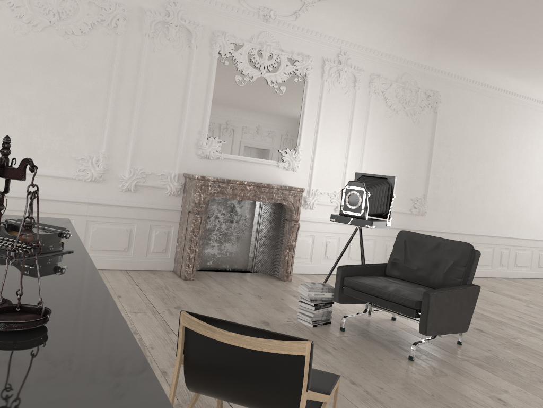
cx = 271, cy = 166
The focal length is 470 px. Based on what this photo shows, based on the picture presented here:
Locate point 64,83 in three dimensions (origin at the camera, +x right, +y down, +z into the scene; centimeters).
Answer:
(-231, -92, 524)

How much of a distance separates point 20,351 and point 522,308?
6834mm

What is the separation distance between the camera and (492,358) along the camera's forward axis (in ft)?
13.6

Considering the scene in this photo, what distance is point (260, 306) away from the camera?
484 centimetres

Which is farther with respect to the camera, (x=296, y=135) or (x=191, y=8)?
(x=296, y=135)

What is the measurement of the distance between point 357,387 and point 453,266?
1.74 m

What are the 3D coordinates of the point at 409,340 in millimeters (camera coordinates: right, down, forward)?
(1282, 1616, 4352)

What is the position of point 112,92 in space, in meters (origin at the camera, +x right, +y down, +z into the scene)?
(-1.85, -0.86, 5.45)

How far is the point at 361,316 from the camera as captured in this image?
16.2ft

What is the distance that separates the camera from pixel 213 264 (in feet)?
20.6

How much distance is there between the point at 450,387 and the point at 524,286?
18.9 feet

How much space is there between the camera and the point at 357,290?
4.26 meters

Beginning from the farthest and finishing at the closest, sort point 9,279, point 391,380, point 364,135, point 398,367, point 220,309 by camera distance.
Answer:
point 364,135 → point 220,309 → point 398,367 → point 391,380 → point 9,279

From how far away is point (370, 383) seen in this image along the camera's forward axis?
3280 millimetres

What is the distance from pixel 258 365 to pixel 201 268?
14.8 ft

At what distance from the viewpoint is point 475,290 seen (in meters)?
4.30

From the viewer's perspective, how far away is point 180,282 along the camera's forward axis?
5391 mm

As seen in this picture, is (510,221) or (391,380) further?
(510,221)

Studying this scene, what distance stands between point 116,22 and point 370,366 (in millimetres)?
4503

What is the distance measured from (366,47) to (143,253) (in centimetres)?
438

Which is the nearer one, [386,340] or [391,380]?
[391,380]

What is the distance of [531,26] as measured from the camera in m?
6.37

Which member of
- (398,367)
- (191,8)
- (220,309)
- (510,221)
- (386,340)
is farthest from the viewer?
(510,221)
